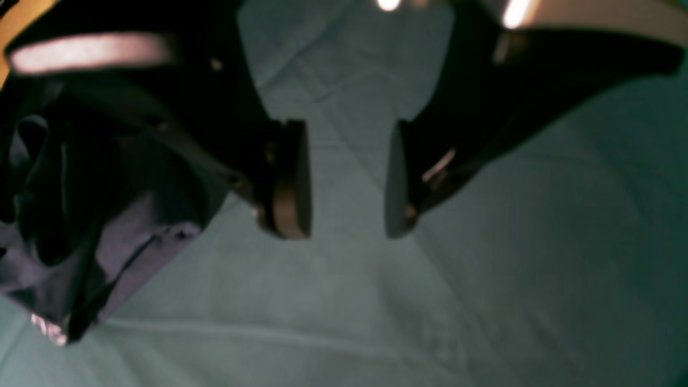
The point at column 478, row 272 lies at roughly 22.1 centimeters from the camera.
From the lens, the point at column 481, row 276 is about 22.0 centimeters away.
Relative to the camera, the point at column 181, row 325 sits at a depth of 27.2 centimeters.
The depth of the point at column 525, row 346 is 21.9 centimeters.
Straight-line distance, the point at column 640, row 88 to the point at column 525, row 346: 20.0 centimeters.
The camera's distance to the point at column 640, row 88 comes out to 19.2 centimeters.
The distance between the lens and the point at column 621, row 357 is 20.6 centimeters.
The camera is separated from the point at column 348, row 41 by 22.2 centimeters.
